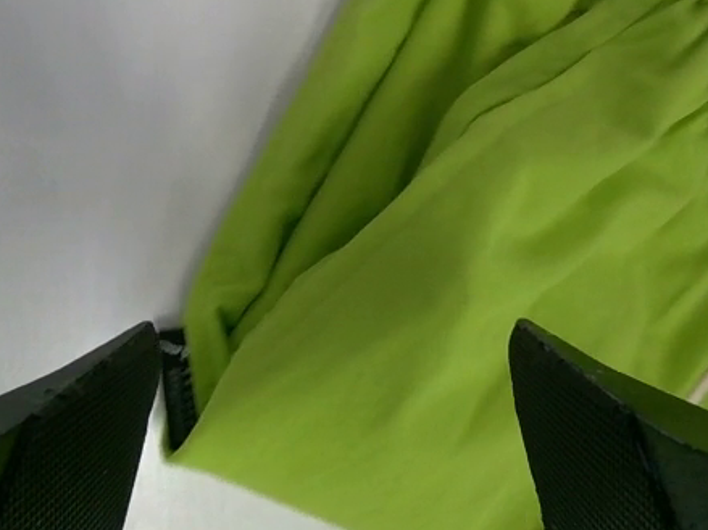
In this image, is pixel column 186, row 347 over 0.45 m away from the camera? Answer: no
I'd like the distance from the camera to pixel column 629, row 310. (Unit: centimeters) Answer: 24.2 cm
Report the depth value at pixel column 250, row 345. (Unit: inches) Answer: 7.1 in
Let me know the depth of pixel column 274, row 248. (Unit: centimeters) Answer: 20.0 cm
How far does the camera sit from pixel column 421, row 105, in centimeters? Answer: 20.8 cm
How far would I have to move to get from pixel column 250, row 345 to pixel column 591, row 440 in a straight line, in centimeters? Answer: 10.4 cm
